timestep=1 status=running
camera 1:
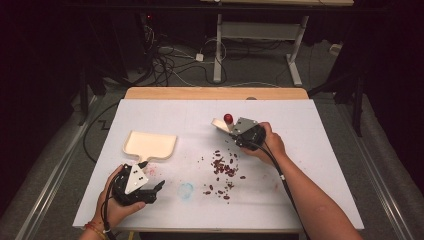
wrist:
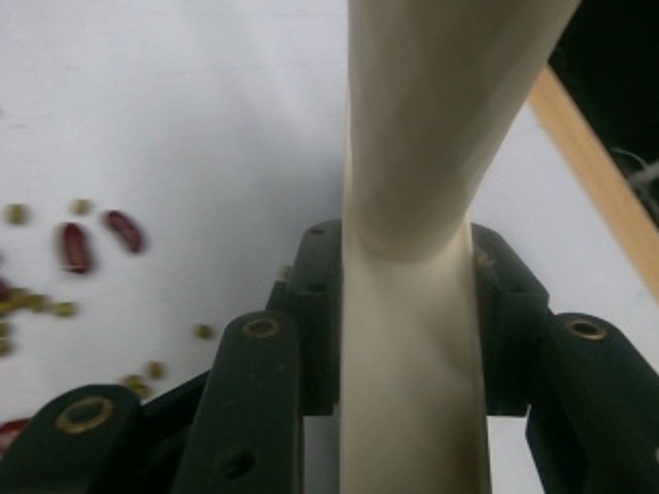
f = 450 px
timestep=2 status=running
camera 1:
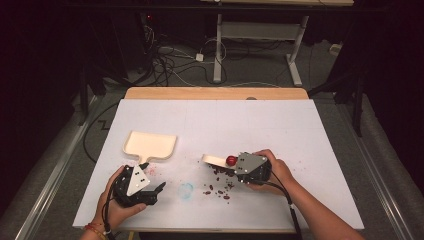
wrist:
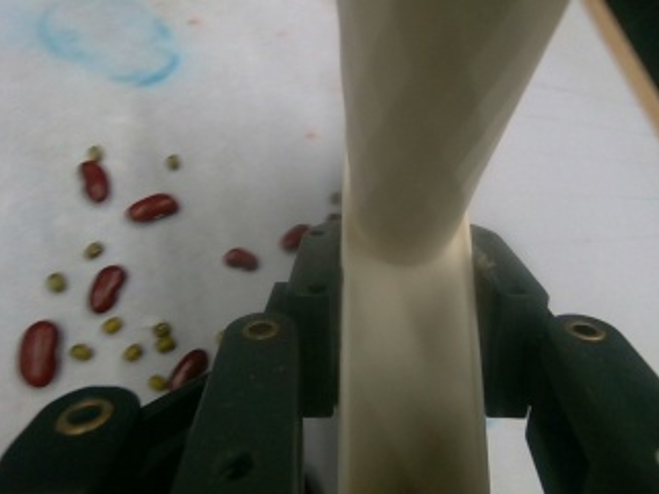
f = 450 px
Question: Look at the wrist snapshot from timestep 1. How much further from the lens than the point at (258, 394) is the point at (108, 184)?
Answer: 9 centimetres.

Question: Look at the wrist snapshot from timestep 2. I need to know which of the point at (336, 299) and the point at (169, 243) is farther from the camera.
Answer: The point at (169, 243).

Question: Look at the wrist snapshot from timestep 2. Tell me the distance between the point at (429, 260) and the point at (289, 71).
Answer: 15 centimetres.

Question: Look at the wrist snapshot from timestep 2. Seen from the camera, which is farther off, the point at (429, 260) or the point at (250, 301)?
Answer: The point at (250, 301).

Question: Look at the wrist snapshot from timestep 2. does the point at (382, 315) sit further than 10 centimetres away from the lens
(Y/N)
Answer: N.

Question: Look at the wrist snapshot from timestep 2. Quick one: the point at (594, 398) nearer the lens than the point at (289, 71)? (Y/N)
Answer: Y.

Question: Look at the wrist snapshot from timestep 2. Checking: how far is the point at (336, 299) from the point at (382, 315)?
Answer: 1 centimetre.

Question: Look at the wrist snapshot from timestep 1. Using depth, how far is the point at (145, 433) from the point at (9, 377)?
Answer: 8 centimetres.

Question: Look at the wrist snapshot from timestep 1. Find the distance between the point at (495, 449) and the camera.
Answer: 17 centimetres.

